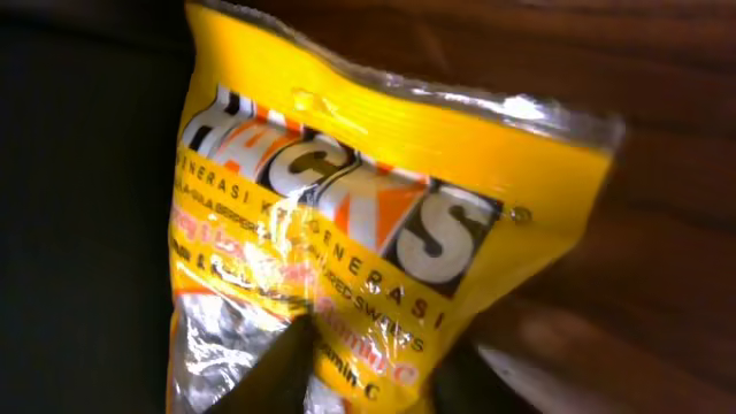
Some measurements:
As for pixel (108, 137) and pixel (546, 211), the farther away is pixel (108, 137).
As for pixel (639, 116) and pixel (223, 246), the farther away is pixel (223, 246).
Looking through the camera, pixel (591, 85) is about 7.4 centimeters away.
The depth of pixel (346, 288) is 7.8 centimeters.
